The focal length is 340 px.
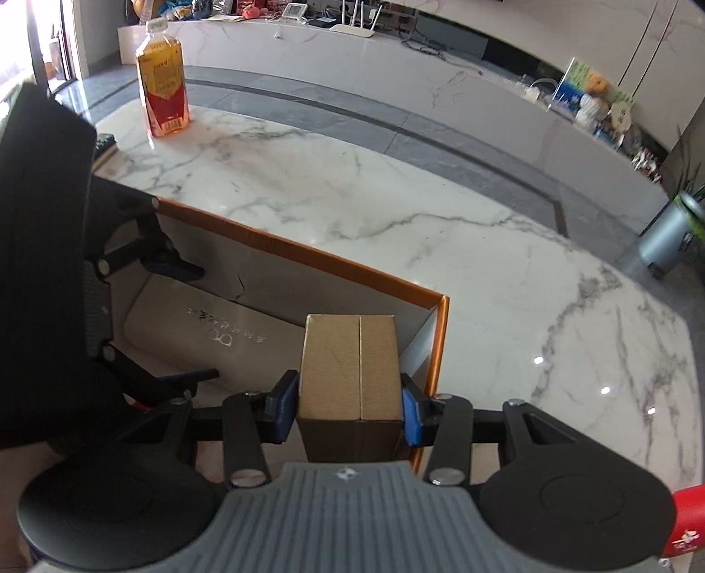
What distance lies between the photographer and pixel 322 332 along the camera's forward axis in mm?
128

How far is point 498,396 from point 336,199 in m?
0.270

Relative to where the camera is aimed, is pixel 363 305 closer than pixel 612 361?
Yes

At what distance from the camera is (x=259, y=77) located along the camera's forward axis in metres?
1.473

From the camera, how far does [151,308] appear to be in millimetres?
227

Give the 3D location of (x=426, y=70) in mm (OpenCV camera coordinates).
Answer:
(330, -971, 1263)

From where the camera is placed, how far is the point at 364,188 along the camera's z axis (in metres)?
0.401

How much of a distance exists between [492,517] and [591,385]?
35.6 centimetres

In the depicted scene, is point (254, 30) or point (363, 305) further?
point (254, 30)

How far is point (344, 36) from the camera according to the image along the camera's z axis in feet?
4.082

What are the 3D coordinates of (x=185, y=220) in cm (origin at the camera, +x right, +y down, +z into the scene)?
(-10.2, -4.1, 18.6)

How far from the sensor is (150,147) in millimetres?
392

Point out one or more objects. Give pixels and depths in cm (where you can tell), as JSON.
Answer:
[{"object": "grey glasses case", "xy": [210, 330]}, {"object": "marble table", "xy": [445, 212], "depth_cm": 40.3}, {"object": "orange-rimmed storage box", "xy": [354, 276], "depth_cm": 18.4}, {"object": "gold cardboard box", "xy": [350, 370], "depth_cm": 11.8}]

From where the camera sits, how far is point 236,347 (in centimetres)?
22.8

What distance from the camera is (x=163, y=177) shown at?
0.359 m

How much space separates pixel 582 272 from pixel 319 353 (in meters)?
0.440

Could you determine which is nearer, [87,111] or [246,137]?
[246,137]

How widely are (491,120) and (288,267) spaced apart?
4.996ft
